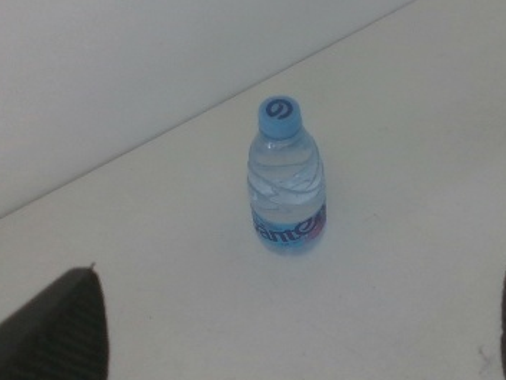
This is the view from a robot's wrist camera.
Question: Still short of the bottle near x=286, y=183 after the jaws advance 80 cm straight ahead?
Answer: nope

